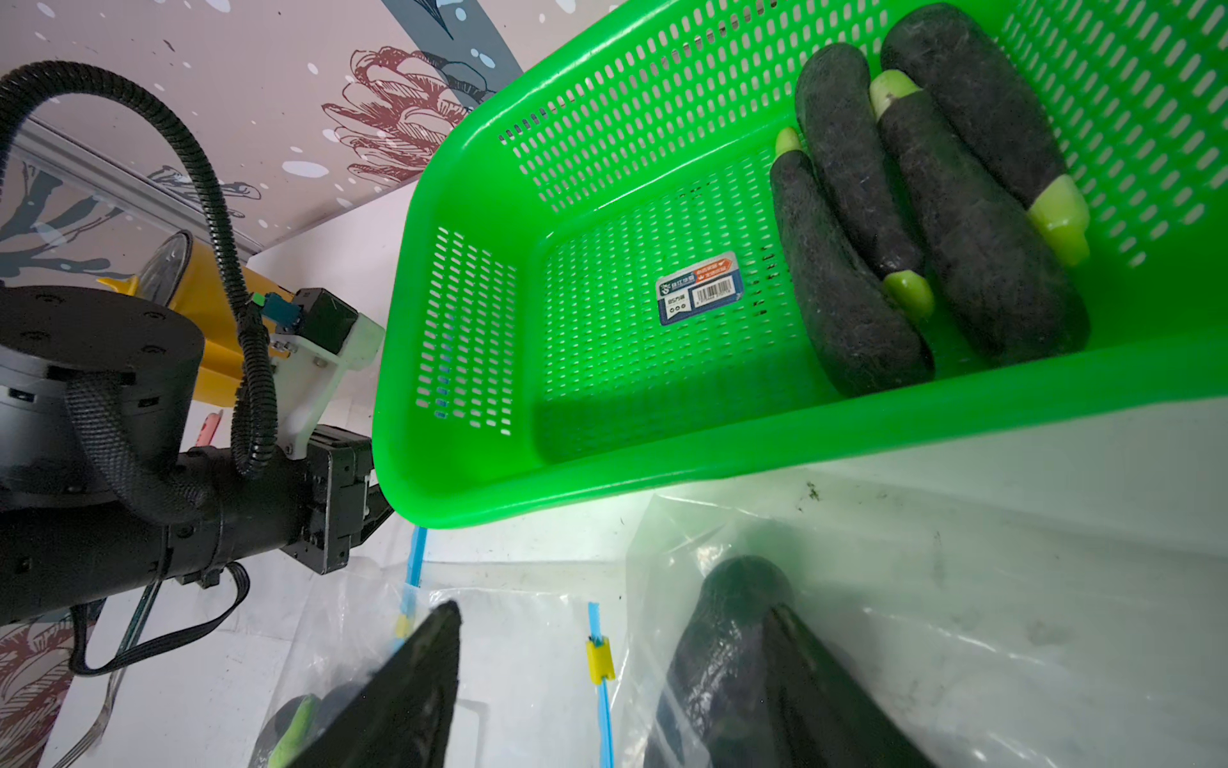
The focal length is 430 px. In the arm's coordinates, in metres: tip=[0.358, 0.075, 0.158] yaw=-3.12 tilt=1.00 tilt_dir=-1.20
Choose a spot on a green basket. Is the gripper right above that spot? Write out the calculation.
Green basket: at (598, 180)
Spot straight below the gripper: (733, 616)
Offset right in the image: about -0.068 m
Offset up in the image: about 0.272 m
Image right, in the arm's axes = (cos(yaw), sin(yaw)) = (cos(-3.12), sin(-3.12)) = (-1.000, -0.022)
Image up, in the arm's axes = (-sin(yaw), cos(yaw)) = (0.022, -1.000)
Move = offset right * image right + offset up * image up = -0.068 * (-1.000, -0.022) + 0.272 * (0.022, -1.000) = (0.074, -0.271) m
Target = tip + move = (0.358, 0.075) + (0.074, -0.271) = (0.432, -0.196) m
Length of the move = sqrt(0.074^2 + (-0.271)^2) = 0.281 m
Lined up (within 0.02 m)? 0.281 >= 0.02, so no
